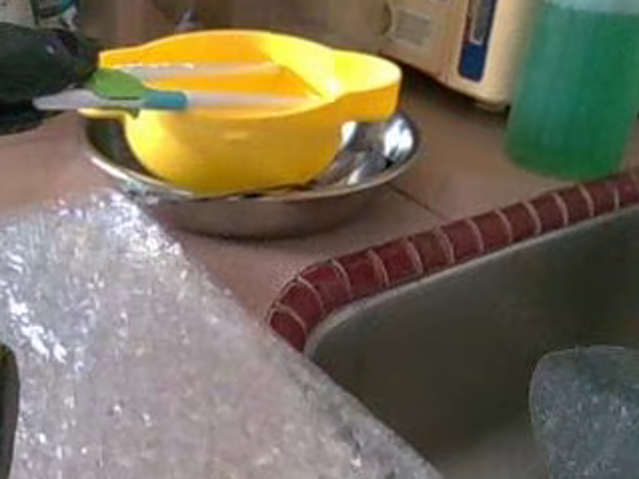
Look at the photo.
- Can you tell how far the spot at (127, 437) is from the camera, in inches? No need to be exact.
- about 8 inches
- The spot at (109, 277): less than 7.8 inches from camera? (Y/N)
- N
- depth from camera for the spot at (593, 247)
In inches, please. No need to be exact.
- about 17 inches
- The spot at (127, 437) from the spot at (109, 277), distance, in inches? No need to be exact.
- about 3 inches
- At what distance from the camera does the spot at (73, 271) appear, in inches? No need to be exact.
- about 11 inches
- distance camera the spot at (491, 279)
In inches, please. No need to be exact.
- about 15 inches
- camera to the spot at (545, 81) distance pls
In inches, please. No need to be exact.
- about 16 inches
